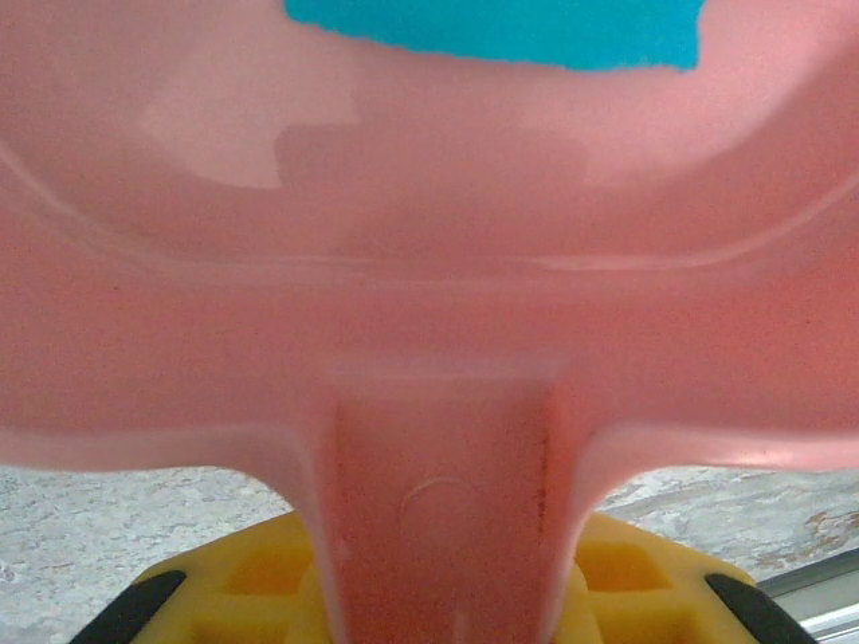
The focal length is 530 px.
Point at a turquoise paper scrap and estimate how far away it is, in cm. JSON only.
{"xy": [497, 30], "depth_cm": 6.6}
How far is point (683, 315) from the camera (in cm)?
6.3
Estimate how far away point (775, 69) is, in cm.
6.9
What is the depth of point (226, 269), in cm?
7.2
